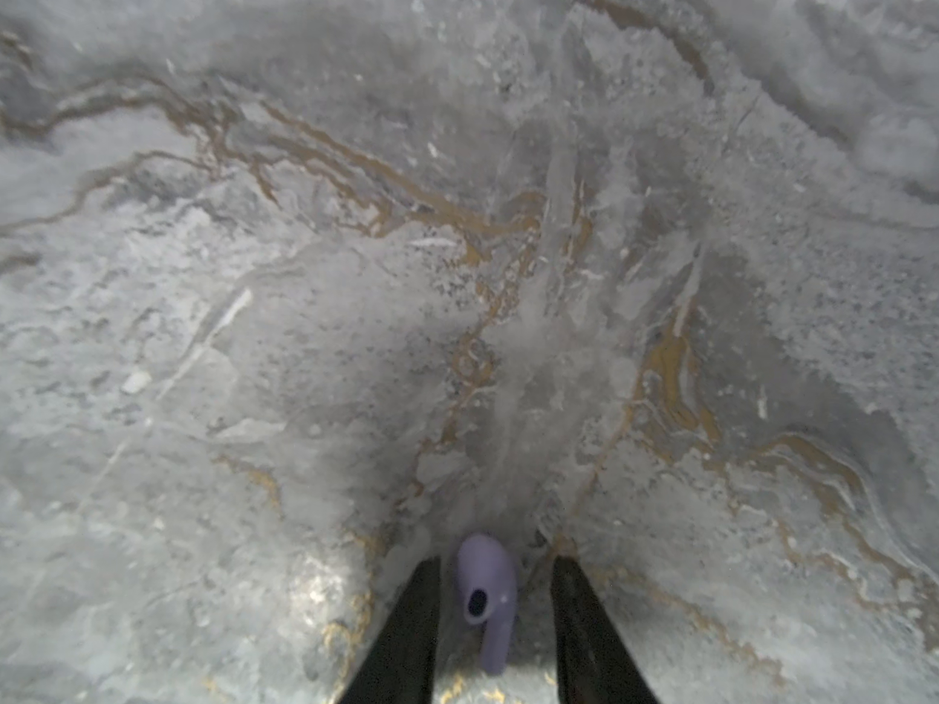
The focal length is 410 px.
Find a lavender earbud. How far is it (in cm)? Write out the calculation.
Location: (485, 572)
Edge pixels: (480, 534), (500, 672)
Span in the image = √((500 - 480)² + (672 - 534)²) = 139 px
Real span ≈ 3.2 cm
Depth = focal length · real span / span in the image = 410 · 3.2 / 139 = 9.4 cm
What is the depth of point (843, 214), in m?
0.106
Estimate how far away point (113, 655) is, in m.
0.092
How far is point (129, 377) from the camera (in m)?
0.090
